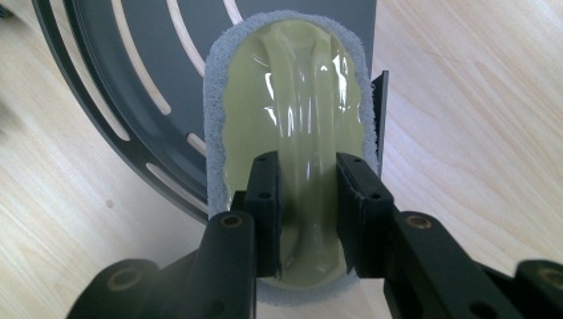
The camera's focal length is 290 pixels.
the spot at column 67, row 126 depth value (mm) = 218
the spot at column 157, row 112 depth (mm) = 213
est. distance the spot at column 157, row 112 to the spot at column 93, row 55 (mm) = 62
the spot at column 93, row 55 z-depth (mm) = 210
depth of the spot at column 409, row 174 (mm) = 214
